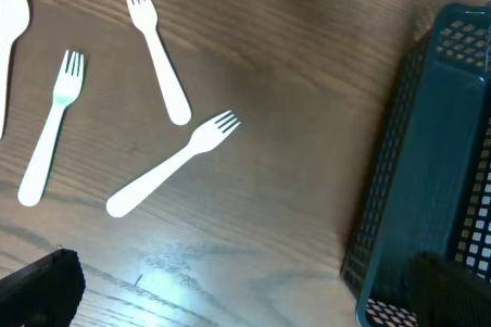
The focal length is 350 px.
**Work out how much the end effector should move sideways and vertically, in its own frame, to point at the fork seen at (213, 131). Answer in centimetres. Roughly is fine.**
To center the fork seen at (213, 131) on the tool axis, the gripper moves 3 cm to the left and 8 cm down.

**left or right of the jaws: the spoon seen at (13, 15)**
Left, that's it.

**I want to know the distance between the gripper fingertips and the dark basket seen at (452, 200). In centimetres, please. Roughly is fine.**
My estimate: 37 cm.

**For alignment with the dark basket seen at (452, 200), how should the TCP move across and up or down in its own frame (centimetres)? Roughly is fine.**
It's 23 cm to the right and 15 cm down in the gripper's frame.

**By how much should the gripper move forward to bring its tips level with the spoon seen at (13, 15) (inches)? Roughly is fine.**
Something like 12 in.

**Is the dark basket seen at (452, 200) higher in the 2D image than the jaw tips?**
Yes.

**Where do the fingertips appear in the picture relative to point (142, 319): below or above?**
The fingertips appear above point (142, 319) in the picture.

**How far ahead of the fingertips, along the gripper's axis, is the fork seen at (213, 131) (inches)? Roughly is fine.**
Approximately 10 in.

